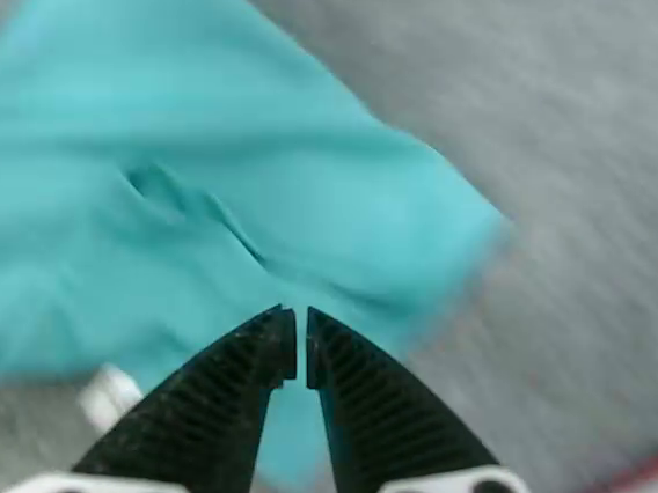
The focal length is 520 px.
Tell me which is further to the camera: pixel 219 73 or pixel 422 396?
pixel 219 73

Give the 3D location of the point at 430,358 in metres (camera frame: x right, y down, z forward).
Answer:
(0.043, 0.048, 0.224)

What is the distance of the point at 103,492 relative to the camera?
7.4cm

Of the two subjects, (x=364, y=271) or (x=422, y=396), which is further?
(x=364, y=271)

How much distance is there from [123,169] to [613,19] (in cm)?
19.5

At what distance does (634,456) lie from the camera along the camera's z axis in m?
0.24

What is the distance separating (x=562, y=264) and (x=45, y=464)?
0.23 m

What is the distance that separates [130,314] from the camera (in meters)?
0.21

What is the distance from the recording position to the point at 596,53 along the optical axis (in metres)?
0.20

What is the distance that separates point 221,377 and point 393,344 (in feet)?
0.41

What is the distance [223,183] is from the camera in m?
0.20

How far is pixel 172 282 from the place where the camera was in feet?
0.68

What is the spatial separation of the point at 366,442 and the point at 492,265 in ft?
0.47

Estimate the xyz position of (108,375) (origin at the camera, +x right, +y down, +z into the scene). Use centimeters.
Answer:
(-8.9, 5.2, 21.2)

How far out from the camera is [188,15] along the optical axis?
0.19m

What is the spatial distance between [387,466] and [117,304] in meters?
0.15

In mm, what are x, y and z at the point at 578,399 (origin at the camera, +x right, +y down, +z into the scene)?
(109, 67, 232)

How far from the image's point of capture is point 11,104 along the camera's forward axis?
0.639 ft

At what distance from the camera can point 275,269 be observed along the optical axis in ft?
0.66

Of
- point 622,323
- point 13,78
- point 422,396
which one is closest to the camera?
point 422,396

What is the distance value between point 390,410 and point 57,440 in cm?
18.3

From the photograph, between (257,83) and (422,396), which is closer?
(422,396)

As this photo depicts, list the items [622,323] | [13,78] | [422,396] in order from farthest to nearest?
[622,323]
[13,78]
[422,396]
